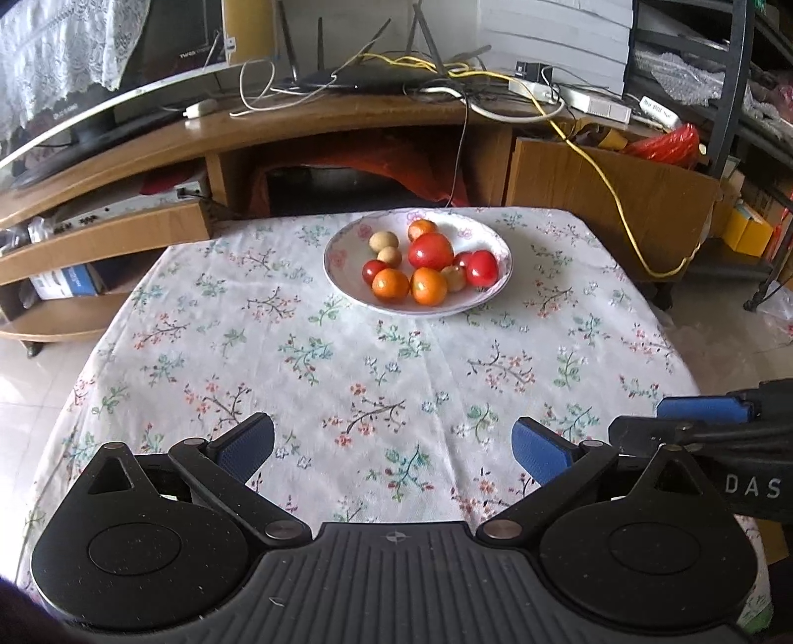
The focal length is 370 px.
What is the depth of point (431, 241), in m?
0.35
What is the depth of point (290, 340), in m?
0.32
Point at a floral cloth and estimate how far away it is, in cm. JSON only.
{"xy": [395, 416], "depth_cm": 26.7}
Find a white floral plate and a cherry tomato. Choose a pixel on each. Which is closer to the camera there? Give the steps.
White floral plate: pixel (348, 251), depth ≈ 38.1 cm
Cherry tomato: pixel (430, 251), depth ≈ 34.5 cm
Compare the depths: 34.5 < 38.1
Closer to the camera: cherry tomato
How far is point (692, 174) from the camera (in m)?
0.44
